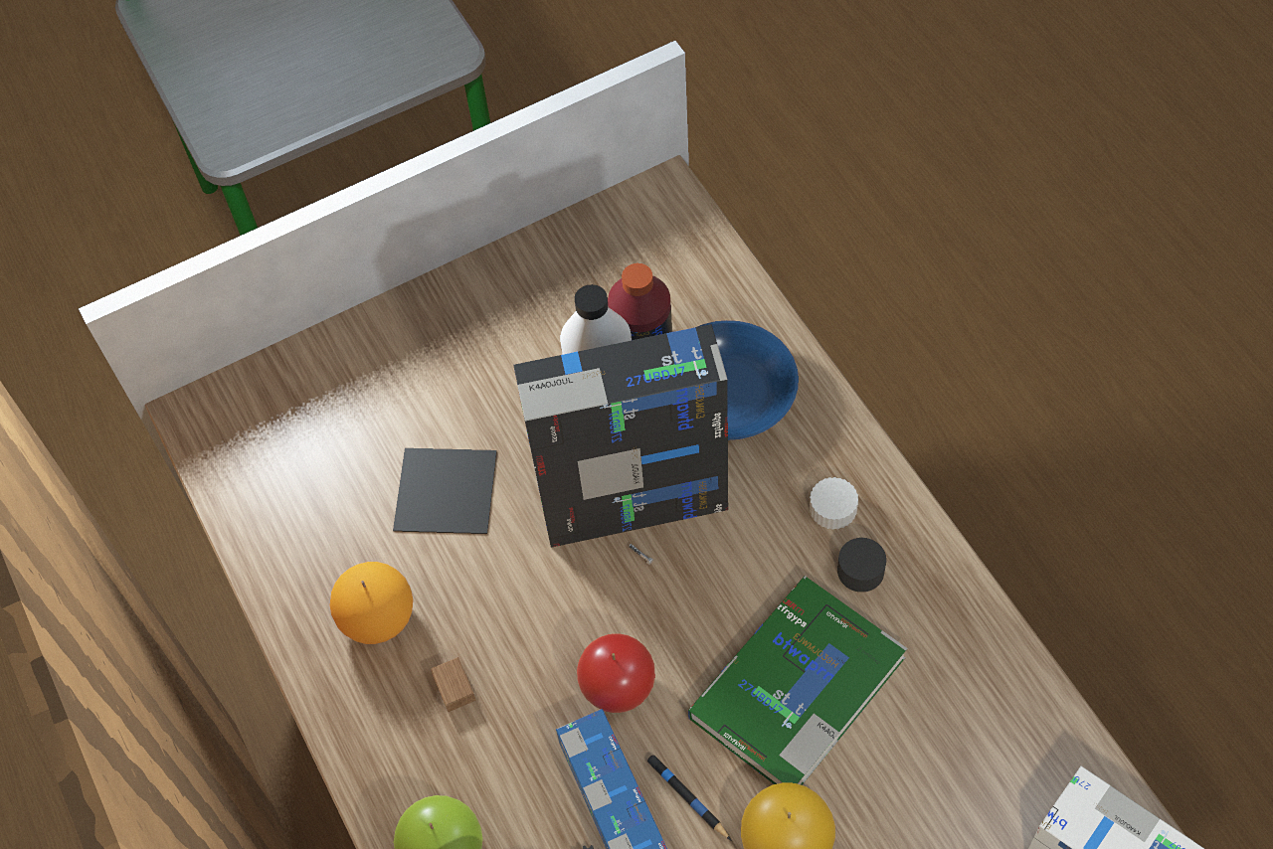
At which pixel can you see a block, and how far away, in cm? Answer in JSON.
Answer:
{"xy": [453, 684], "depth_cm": 158.1}

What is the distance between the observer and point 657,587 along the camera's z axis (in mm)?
1640

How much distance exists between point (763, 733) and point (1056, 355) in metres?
1.350

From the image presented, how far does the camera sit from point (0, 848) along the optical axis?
7.828ft

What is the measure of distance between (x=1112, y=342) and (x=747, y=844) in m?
1.499

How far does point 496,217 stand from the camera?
1.829 m

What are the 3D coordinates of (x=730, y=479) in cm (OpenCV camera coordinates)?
(9.2, 5.4, 169.6)

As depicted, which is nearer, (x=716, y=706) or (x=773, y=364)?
(x=716, y=706)

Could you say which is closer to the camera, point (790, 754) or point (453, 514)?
point (790, 754)

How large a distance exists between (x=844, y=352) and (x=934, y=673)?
1.202 m

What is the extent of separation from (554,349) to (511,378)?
5.5 centimetres

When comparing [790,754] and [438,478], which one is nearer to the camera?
[790,754]

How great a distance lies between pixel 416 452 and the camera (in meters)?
1.726

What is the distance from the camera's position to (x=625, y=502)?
1621 mm

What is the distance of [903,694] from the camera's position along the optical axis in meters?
1.573

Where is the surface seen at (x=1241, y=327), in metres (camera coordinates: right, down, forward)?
(0.952, -0.153, 2.721)

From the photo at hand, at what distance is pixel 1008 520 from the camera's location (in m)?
2.568

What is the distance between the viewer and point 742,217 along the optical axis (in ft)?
9.446

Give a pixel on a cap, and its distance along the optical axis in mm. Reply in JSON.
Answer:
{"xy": [833, 503], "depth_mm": 1654}
